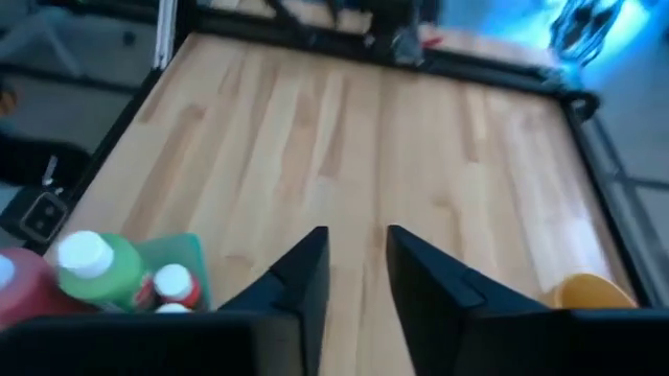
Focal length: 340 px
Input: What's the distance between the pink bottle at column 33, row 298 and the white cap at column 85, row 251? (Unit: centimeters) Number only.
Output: 6.0
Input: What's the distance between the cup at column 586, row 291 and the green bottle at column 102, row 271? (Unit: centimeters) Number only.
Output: 43.7
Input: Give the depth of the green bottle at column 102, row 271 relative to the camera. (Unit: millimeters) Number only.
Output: 238
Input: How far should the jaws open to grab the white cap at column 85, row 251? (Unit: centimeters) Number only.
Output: 3.4
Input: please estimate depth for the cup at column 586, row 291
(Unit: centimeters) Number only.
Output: 34.2
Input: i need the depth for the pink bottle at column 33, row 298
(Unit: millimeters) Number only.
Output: 239
